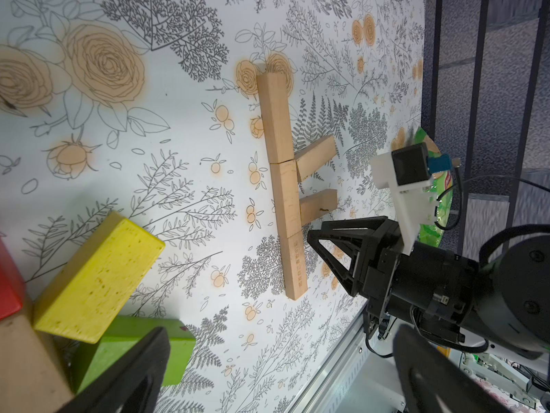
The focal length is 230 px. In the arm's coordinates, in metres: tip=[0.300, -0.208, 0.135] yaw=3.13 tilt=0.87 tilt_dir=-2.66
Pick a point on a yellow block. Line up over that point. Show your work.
Yellow block: at (78, 306)
Going straight down, the gripper lands at: (167, 266)
Error right in the image ≈ -0.054 m
Error up in the image ≈ 0.001 m
Image right, in the arm's axes = (cos(yaw), sin(yaw)) = (cos(3.13), sin(3.13)) = (-1.000, 0.012)
Image up, in the arm's axes = (-sin(yaw), cos(yaw)) = (-0.012, -1.000)
Move = error right × image right + error up × image up = -0.054 × (-1.000, 0.012) + 0.001 × (-0.012, -1.000) = (0.054, -0.002) m
Target = tip + move = (0.300, -0.208) + (0.054, -0.002) = (0.354, -0.210) m
Length of the move = √(0.054² + (-0.002)²) = 0.054 m
Lined up already (within 0.02 m)? 0.054 ≥ 0.02, so no
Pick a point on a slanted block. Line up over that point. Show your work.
Slanted block: at (4, 374)
Going straight down, the gripper lands at: (167, 266)
Error right in the image ≈ -0.080 m
Error up in the image ≈ -0.019 m
Image right, in the arm's axes = (cos(yaw), sin(yaw)) = (cos(3.13), sin(3.13)) = (-1.000, 0.012)
Image up, in the arm's axes = (-sin(yaw), cos(yaw)) = (-0.012, -1.000)
Move = error right × image right + error up × image up = -0.080 × (-1.000, 0.012) + (-0.019) × (-0.012, -1.000) = (0.080, 0.018) m
Target = tip + move = (0.300, -0.208) + (0.080, 0.018) = (0.380, -0.190) m
Length of the move = √(0.080² + 0.018²) = 0.082 m
Lined up already (within 0.02 m)? 0.082 ≥ 0.02, so no
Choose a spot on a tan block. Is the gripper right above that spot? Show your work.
Tan block: at (275, 114)
Going straight down, the gripper lands at: (167, 266)
Error right in the image ≈ 0.094 m
Error up in the image ≈ 0.117 m
Image right, in the arm's axes = (cos(yaw), sin(yaw)) = (cos(3.13), sin(3.13)) = (-1.000, 0.012)
Image up, in the arm's axes = (-sin(yaw), cos(yaw)) = (-0.012, -1.000)
Move = error right × image right + error up × image up = 0.094 × (-1.000, 0.012) + 0.117 × (-0.012, -1.000) = (-0.095, -0.116) m
Target = tip + move = (0.300, -0.208) + (-0.095, -0.116) = (0.205, -0.324) m
Length of the move = √((-0.095)² + (-0.116)²) = 0.150 m
Lined up (within 0.02 m)? 0.150 ≥ 0.02, so no
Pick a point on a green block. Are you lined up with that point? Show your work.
Green block: at (96, 356)
Going straight down, the gripper lands at: (167, 266)
Error right in the image ≈ -0.049 m
Error up in the image ≈ -0.028 m
Image right, in the arm's axes = (cos(yaw), sin(yaw)) = (cos(3.13), sin(3.13)) = (-1.000, 0.012)
Image up, in the arm's axes = (-sin(yaw), cos(yaw)) = (-0.012, -1.000)
Move = error right × image right + error up × image up = -0.049 × (-1.000, 0.012) + (-0.028) × (-0.012, -1.000) = (0.049, 0.027) m
Target = tip + move = (0.300, -0.208) + (0.049, 0.027) = (0.349, -0.181) m
Length of the move = √(0.049² + 0.027²) = 0.056 m
Lined up (within 0.02 m)? 0.056 ≥ 0.02, so no
